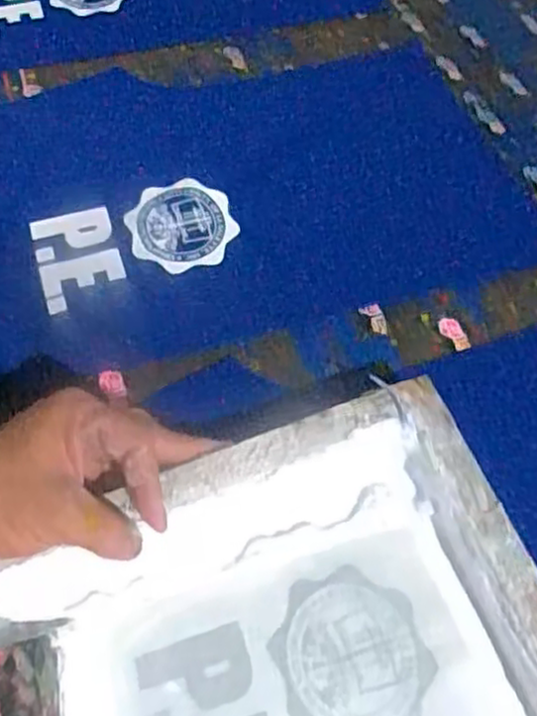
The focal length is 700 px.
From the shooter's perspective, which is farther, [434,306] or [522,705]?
[434,306]

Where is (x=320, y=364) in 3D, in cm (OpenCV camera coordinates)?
(3.6, 0.2, 53.0)

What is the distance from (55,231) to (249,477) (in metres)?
0.257

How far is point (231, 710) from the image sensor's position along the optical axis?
428 mm

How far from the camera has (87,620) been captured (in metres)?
0.434

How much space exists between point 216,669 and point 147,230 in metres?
0.307

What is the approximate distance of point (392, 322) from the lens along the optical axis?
0.554 meters

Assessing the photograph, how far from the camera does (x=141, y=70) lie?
666mm

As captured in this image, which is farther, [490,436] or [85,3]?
[85,3]

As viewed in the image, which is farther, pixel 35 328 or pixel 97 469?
pixel 35 328

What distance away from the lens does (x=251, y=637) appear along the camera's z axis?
1.454 ft

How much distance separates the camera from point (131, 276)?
0.536 metres

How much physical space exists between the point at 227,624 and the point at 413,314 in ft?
0.844

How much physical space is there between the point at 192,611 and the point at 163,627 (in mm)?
18

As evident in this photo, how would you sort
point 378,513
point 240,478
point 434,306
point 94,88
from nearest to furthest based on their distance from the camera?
point 240,478 < point 378,513 < point 434,306 < point 94,88

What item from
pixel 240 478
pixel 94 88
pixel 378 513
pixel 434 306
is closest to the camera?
pixel 240 478

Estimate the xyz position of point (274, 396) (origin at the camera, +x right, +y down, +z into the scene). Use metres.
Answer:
(0.003, 0.024, 0.516)

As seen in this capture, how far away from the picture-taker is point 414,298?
56.2 centimetres

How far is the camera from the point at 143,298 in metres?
0.531

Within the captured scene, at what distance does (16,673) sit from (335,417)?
22.3 cm

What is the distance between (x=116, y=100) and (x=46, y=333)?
0.259 m

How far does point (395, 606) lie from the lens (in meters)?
0.463

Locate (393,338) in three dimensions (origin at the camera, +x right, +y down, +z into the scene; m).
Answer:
(0.092, -0.019, 0.547)
